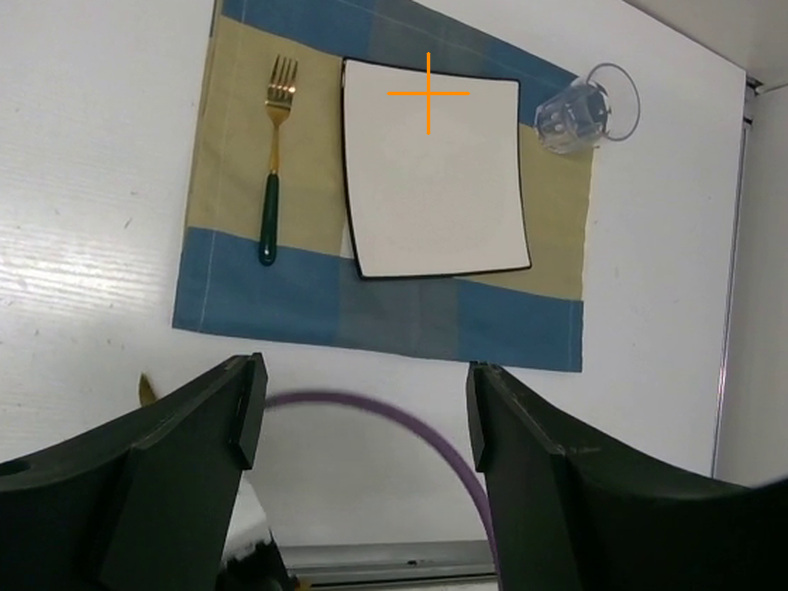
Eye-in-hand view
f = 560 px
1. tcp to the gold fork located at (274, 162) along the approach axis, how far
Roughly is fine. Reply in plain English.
35 centimetres more.
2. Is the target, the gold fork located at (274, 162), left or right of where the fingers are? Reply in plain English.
Easy: left.
